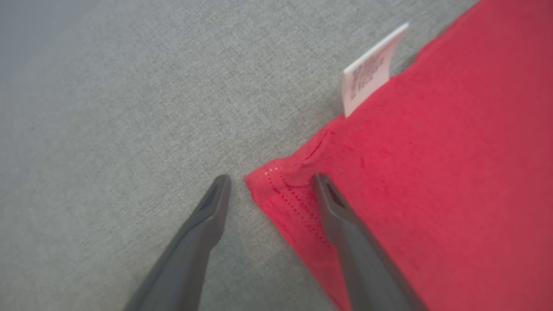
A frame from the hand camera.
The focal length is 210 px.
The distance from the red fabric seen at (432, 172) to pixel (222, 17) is 0.148 m.
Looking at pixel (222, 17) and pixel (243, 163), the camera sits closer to pixel (243, 163).
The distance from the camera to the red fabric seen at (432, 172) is 0.096 m.
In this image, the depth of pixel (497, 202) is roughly 0.090 m.
